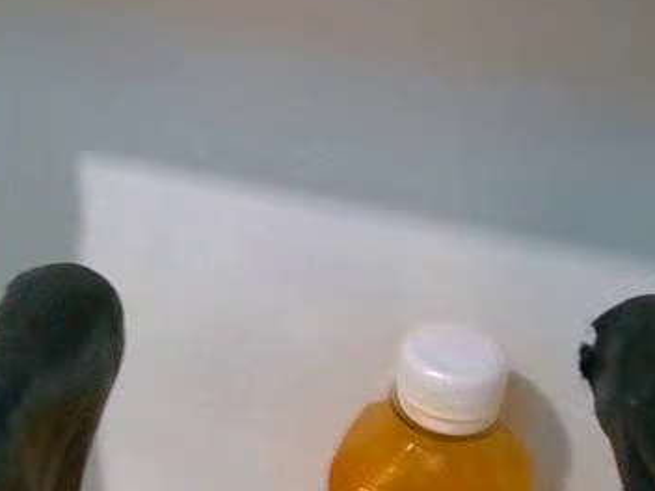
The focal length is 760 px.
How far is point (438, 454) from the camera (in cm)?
21.0
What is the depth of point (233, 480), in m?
0.288
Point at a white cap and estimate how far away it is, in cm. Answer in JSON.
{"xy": [454, 369], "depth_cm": 19.9}
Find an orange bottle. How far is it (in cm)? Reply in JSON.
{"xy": [428, 480], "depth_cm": 21.0}
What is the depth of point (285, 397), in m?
0.265
